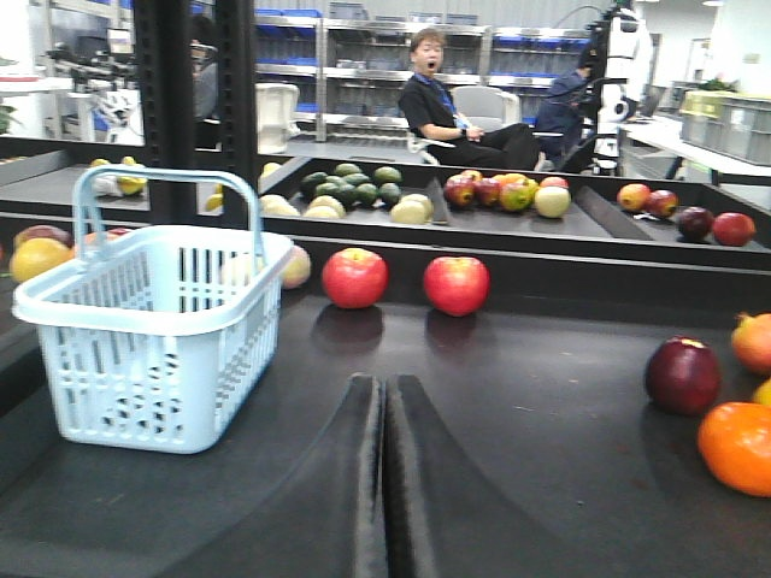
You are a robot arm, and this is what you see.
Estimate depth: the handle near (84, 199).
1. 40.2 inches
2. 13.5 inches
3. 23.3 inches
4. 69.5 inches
3. 23.3 inches
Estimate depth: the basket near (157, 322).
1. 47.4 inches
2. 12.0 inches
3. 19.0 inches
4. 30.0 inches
3. 19.0 inches
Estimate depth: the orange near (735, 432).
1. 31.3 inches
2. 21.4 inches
2. 21.4 inches
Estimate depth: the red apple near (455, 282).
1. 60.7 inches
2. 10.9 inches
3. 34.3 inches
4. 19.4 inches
3. 34.3 inches
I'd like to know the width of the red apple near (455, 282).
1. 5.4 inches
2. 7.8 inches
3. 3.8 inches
3. 3.8 inches
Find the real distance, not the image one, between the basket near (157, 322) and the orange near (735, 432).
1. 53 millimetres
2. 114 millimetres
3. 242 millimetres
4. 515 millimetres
4. 515 millimetres
